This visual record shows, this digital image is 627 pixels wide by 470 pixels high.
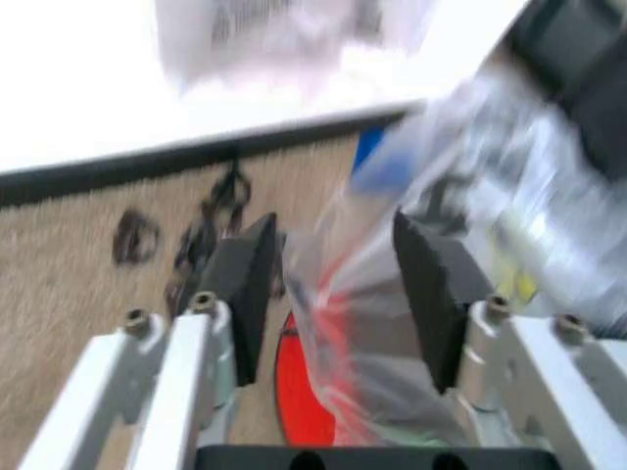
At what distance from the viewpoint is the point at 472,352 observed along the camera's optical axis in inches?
3.42

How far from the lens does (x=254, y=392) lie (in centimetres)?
44.4

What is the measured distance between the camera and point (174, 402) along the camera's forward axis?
6.3cm

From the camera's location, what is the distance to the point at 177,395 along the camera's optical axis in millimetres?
64

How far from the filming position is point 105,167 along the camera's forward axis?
420mm

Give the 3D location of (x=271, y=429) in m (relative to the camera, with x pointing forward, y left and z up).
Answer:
(0.436, 0.054, -0.198)

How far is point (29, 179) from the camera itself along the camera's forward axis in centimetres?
38.5

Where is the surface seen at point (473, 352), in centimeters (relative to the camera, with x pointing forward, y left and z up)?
(8.6, -4.4, -2.4)

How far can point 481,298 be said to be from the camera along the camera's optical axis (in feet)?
0.298

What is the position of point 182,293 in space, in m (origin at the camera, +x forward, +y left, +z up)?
(0.451, 0.183, -0.059)

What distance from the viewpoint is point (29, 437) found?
34.4 centimetres

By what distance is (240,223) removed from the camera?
52.0 centimetres
